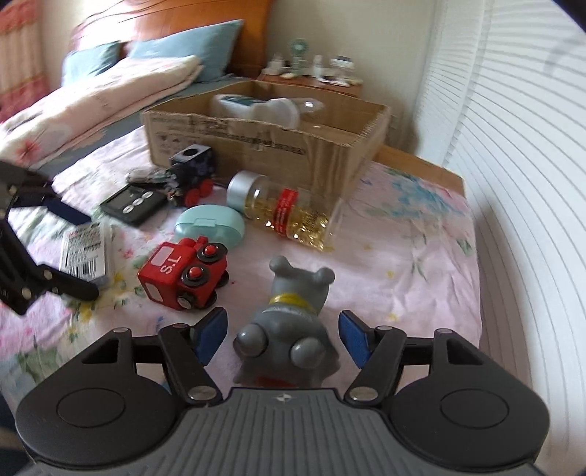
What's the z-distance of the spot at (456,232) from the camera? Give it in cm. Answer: about 25.6 centimetres
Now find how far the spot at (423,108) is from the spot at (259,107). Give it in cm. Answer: about 117.3 centimetres
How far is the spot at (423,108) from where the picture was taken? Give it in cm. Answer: about 109.3 centimetres
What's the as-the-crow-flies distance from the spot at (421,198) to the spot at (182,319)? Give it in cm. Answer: about 28.9 centimetres
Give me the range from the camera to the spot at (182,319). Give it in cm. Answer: about 17.1 centimetres
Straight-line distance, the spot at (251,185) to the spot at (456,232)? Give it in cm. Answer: about 22.3 centimetres
